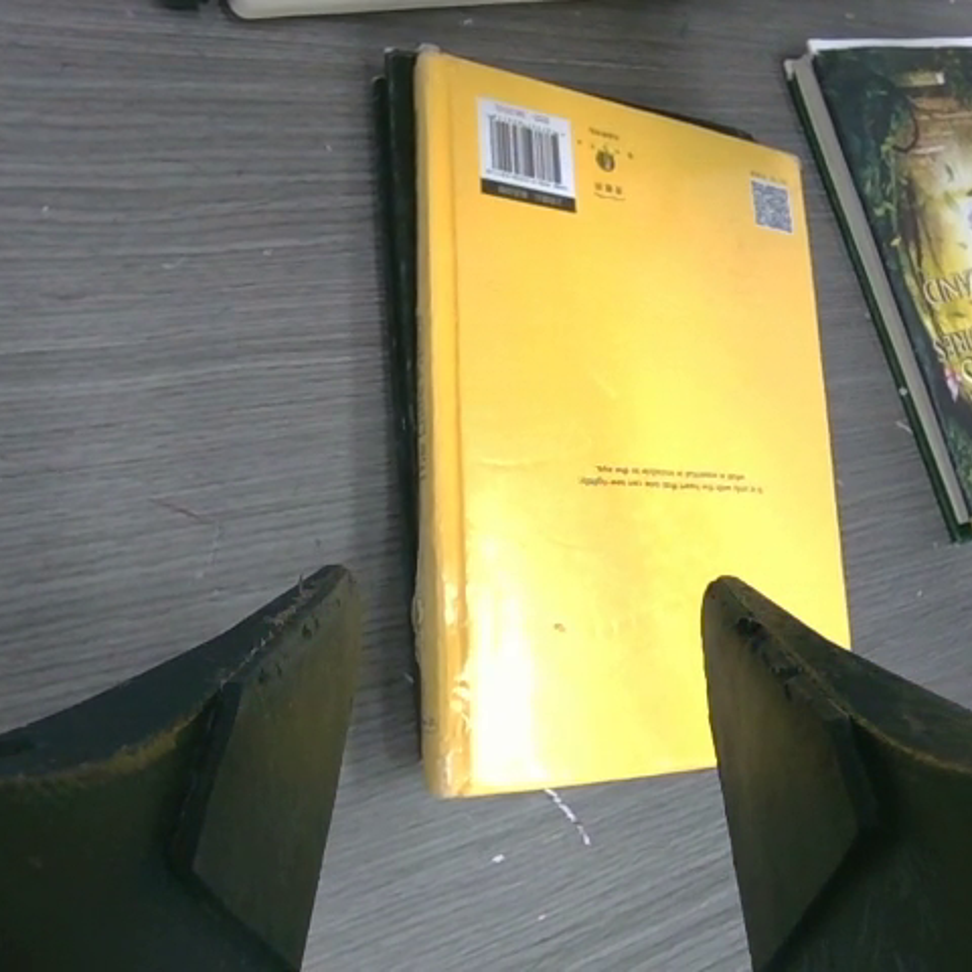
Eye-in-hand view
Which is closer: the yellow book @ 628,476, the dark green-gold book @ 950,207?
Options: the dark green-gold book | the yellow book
the yellow book

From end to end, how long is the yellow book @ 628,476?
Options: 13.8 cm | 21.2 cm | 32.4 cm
21.2 cm

